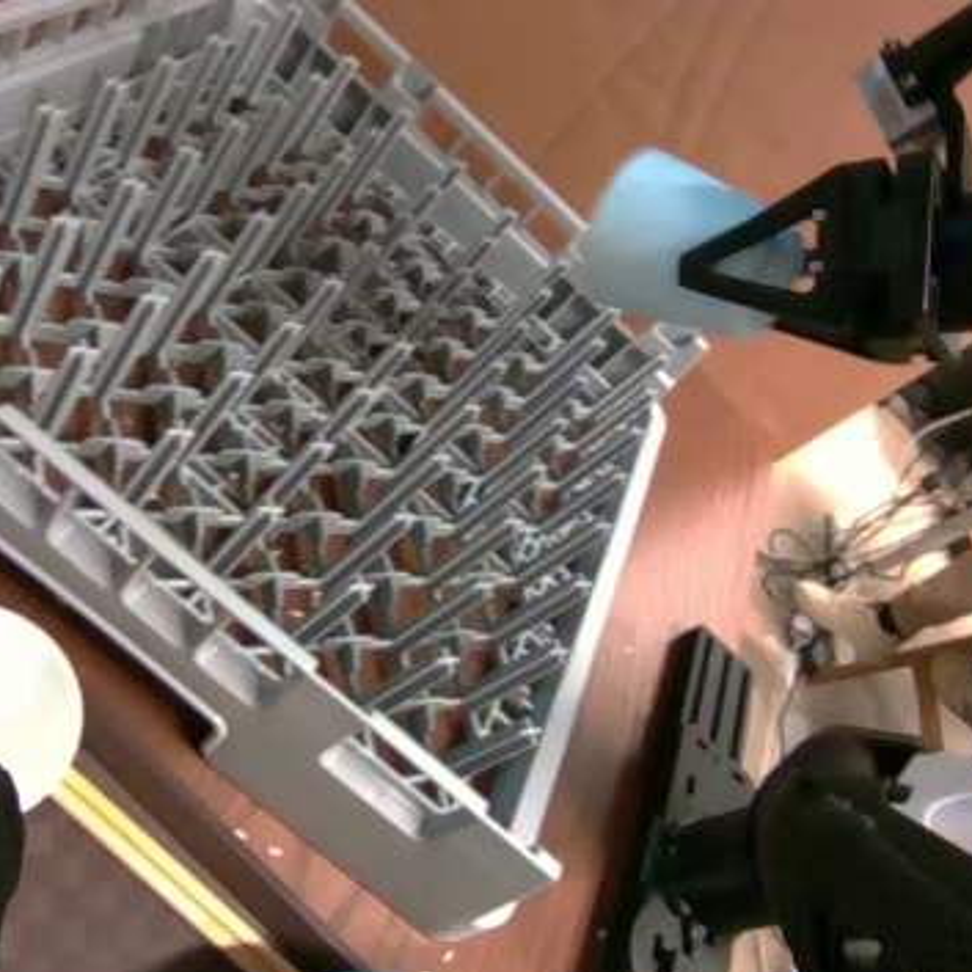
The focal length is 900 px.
In end-effector coordinates, the vertical delta from the gripper's pointing axis to the light-blue cup at (664, 207) is 12 mm up.
Relative to the end effector, the light-blue cup at (664, 207) falls on the right.
In the pointing direction, the distance still to close between the jaws and the light-blue cup at (664, 207) is 348 mm.
